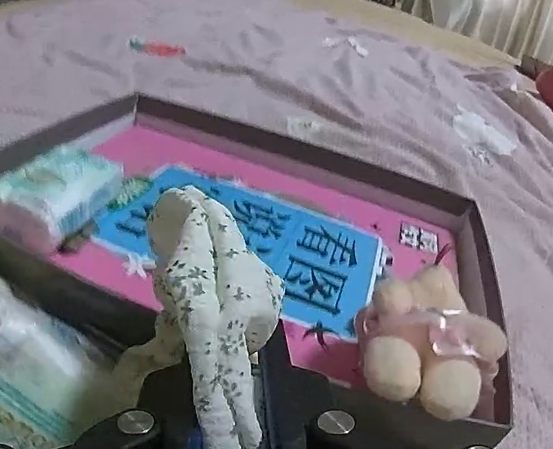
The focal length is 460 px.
Q: Is the distance from the camera to point <229, 363> smaller than the distance from the camera to point <305, 116>?
A: yes
Q: What distance separates point <552, 1> from the camera?
A: 215.3 cm
Q: depth check: point <162, 181> vs point <77, 180>, which is farther
A: point <162, 181>
Q: Compute the depth of point <542, 298> in camera coordinates.
A: 30.0 cm
